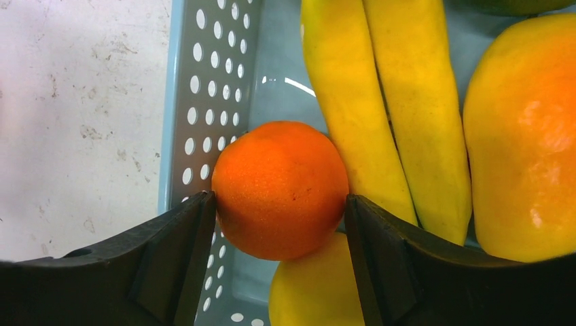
**Now determine: the surface at 60,201 or the surface at 378,286, which is farther from the camera?**
surface at 60,201

**Give the depth of the surface at 102,139 relative to the camera. In inches, please. No need to be exact. Digits only.**
9

**What's the spatial distance between the surface at 256,252 and the surface at 378,286, in inches? No need to be exact. Digits only.**
2

